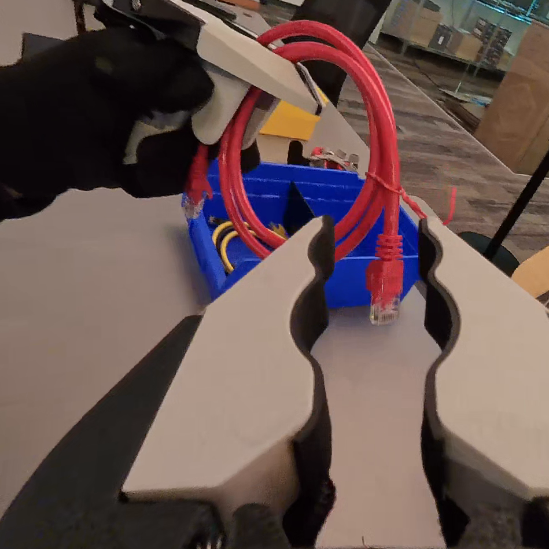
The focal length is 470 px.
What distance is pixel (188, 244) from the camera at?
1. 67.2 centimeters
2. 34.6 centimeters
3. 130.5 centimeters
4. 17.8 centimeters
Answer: 1
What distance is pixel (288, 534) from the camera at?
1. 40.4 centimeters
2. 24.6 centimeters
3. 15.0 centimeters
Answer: 1
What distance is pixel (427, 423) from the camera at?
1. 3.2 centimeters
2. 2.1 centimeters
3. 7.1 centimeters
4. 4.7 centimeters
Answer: 3
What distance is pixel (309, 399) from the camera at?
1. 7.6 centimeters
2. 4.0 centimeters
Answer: 1
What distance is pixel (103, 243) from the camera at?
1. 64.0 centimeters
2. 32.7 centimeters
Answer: 1
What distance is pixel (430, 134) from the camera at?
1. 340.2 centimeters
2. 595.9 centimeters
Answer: 1
